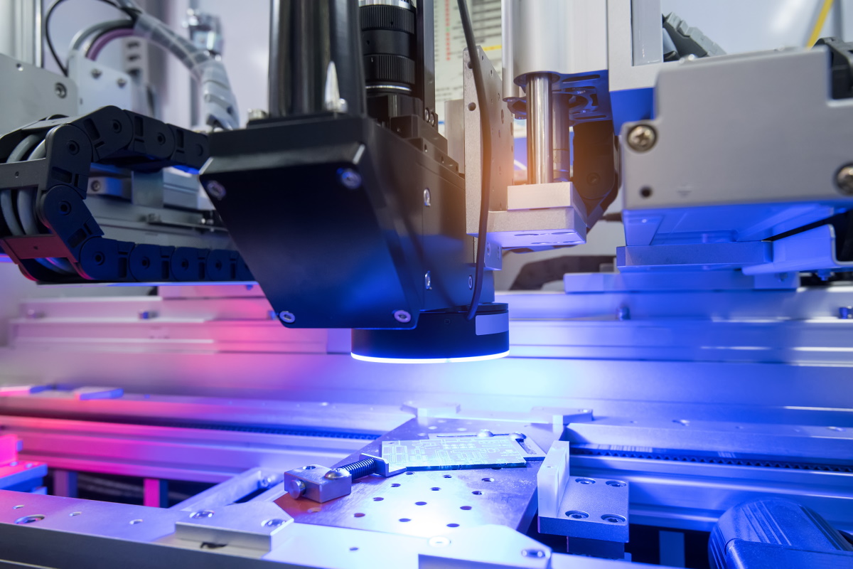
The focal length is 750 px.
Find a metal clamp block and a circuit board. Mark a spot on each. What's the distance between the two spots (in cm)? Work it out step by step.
Metal clamp block: pixel (317, 483), depth ≈ 42.2 cm
Circuit board: pixel (453, 454), depth ≈ 49.5 cm
Offset across the image ≈ 7.9 cm
Depth offset = 49.5 - 42.2 = 7.3 cm
Straight-line distance = √(offset across the image² + depth offset²) = √(7.9² + 7.3²) = 10.8 cm
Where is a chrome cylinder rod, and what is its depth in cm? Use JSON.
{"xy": [539, 129], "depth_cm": 40.3}
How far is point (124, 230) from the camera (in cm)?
55.1
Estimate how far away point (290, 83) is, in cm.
33.0
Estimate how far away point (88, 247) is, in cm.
45.9
